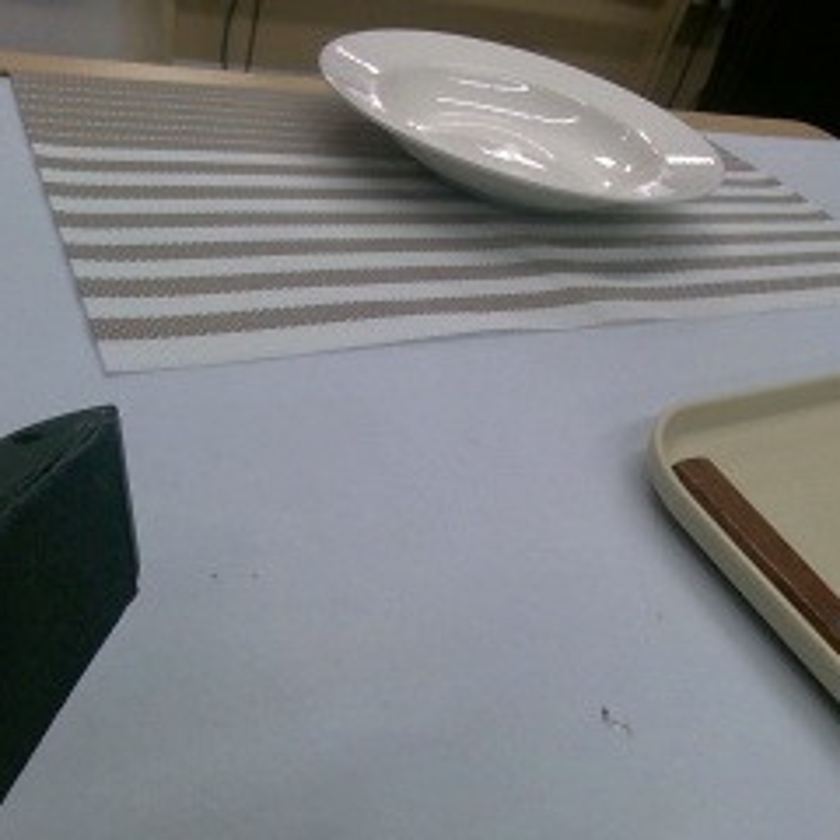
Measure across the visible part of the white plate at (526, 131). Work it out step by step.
Real span ≈ 19.9 cm
Edges: (319, 60), (707, 190)
Span in pixels = √((707 - 319)² + (190 - 60)²) = 409 px
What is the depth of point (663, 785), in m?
0.160
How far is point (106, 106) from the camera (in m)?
0.352
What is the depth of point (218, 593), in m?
0.171
